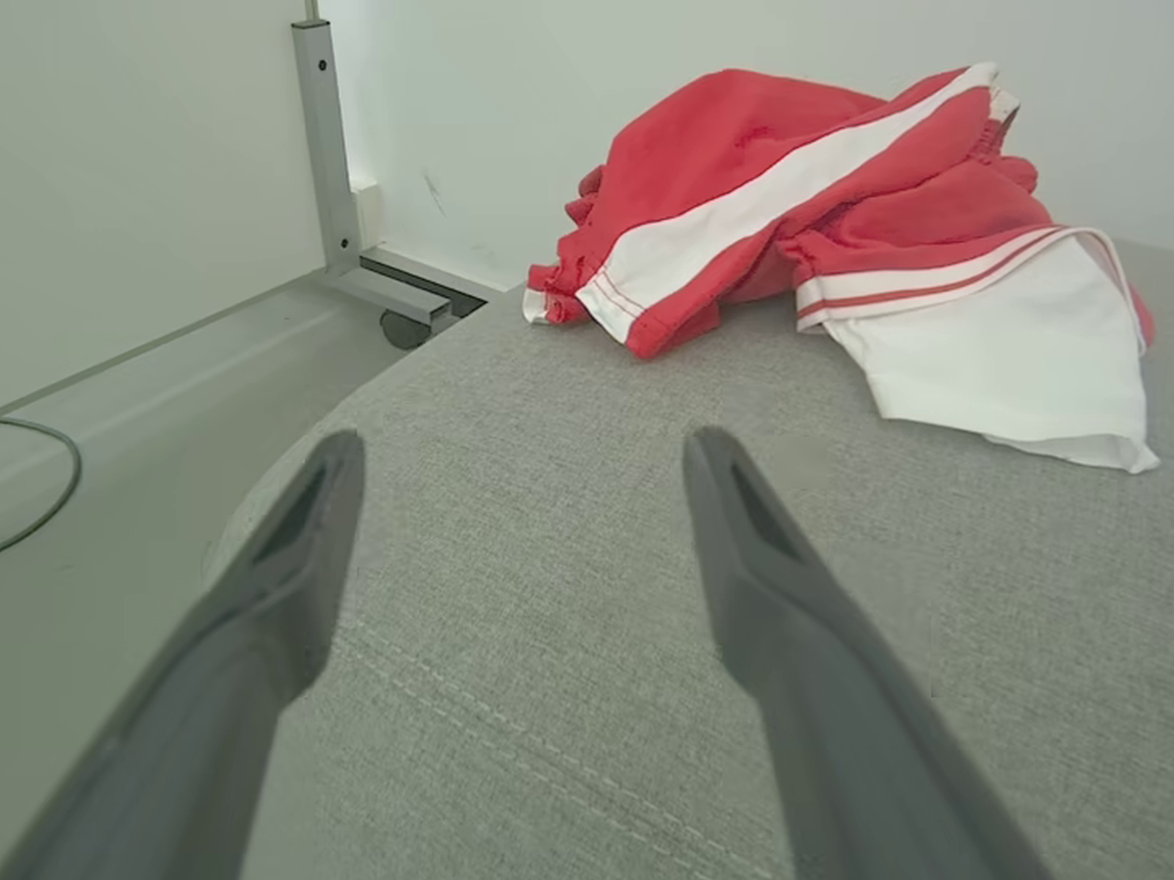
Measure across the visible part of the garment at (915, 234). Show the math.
True span ≈ 22.6 cm
Edge pixels: (607, 161), (1127, 285)
Span in the image = √((1127 - 607)² + (285 - 161)²) = 535 px
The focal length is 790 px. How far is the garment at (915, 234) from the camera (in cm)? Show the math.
Distance = focal length × true span / span in the image = 790 × 22.6 / 535 = 33.4 cm
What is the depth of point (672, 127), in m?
0.40
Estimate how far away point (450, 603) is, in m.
0.26
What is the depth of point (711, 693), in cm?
22.7
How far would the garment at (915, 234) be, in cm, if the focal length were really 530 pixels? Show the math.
Distance = focal length × true span / span in the image = 530 × 22.6 / 535 = 22.4 cm
